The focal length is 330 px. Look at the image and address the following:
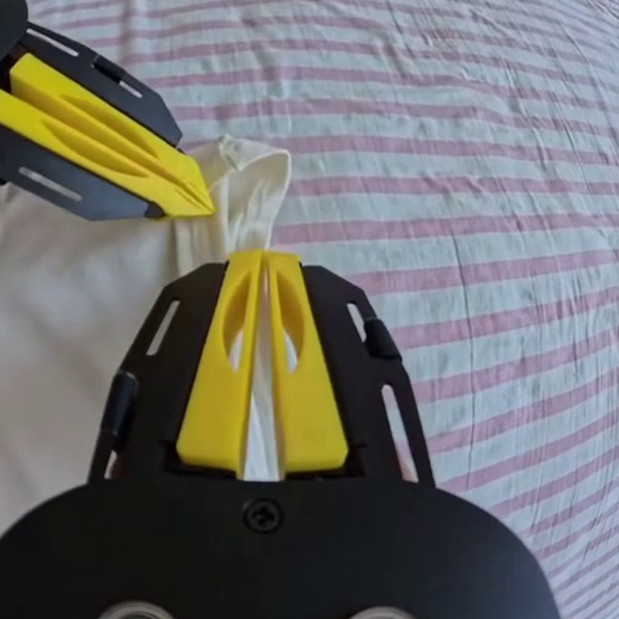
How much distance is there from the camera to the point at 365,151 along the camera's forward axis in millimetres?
284

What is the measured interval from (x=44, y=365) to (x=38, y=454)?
0.081 metres

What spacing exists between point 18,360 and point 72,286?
8.5cm

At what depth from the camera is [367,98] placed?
291 mm

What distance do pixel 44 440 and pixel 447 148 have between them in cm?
45.7

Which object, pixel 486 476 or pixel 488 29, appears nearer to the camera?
pixel 486 476

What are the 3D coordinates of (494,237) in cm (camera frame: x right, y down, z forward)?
(17.5, -6.2, 28.6)

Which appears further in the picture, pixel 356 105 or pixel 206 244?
pixel 356 105

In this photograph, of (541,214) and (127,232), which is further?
(541,214)

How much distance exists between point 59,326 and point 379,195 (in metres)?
0.295

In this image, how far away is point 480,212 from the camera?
0.289 meters

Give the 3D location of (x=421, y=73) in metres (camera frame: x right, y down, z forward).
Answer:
(0.133, -0.254, 0.303)

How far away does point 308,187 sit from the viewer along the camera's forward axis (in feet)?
0.889

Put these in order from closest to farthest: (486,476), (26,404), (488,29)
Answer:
(26,404), (486,476), (488,29)

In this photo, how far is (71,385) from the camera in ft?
0.732

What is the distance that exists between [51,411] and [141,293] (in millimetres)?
130

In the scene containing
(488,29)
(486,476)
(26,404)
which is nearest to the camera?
(26,404)

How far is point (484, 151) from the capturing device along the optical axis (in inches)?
11.89

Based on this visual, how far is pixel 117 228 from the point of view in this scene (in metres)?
0.238

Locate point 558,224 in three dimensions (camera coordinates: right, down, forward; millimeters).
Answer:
(272, -79, 301)

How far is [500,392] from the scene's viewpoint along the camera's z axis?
0.892ft

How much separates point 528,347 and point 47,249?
439 mm

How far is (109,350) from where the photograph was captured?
0.230m
